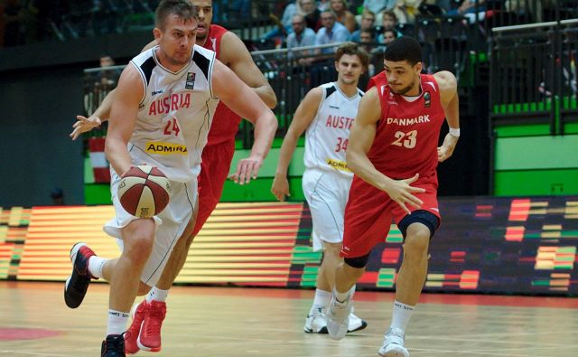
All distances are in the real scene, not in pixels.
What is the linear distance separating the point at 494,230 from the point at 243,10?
9693 mm

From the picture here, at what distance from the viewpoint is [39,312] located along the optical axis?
433 inches

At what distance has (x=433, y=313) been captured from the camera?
1068cm

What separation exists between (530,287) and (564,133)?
3.26m

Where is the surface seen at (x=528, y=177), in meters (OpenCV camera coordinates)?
(3.36, -0.01, 15.59)

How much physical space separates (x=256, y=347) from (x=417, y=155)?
1.69 metres

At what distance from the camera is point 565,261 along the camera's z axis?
12609 millimetres

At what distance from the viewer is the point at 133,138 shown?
6.81 m

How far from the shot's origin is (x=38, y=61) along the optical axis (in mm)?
25891

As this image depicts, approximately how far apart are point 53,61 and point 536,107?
532 inches

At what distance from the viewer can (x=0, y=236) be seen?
17.8 meters

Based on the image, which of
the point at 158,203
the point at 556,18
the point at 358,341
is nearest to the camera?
the point at 158,203

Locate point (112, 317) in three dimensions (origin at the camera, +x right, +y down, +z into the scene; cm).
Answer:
(-97, 76, 612)

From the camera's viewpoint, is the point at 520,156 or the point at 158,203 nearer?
the point at 158,203

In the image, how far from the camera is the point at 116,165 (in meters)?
6.23

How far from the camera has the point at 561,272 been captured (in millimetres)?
12648

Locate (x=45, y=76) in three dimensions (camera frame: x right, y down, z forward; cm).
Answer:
(-590, -247, 2697)

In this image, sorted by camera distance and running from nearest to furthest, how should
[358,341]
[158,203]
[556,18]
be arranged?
[158,203], [358,341], [556,18]

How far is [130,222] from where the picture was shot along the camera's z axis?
616 centimetres

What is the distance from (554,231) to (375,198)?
572 centimetres

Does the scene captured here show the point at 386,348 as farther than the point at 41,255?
No

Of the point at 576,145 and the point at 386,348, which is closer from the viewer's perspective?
the point at 386,348

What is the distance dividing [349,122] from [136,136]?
3.23m
